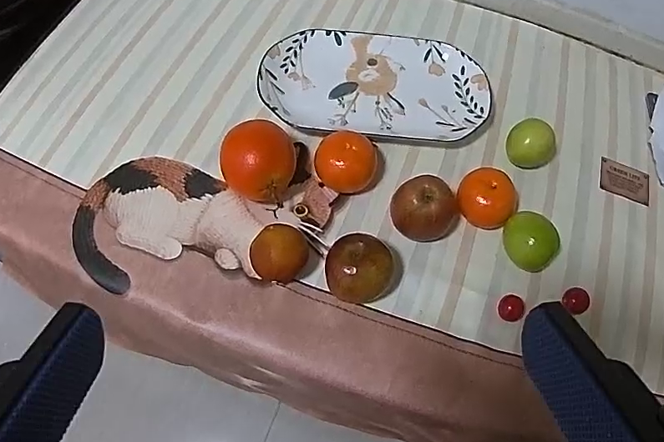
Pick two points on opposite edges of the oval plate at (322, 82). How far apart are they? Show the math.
Physical size ~ 27.8 cm
Opposite edges: (257, 74), (491, 96)
Size in the image = sqrt((491 - 257)**2 + (96 - 74)**2) = 235 px
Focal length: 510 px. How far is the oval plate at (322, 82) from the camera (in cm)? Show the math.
Distance = focal length * physical size / size in the image = 510 * 27.8 / 235 = 60.3 cm
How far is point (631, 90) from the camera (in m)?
0.623
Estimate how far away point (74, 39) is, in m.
0.667
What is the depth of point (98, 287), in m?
0.479
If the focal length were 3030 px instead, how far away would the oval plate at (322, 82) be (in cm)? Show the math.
Distance = focal length * physical size / size in the image = 3030 * 27.8 / 235 = 358.4 cm
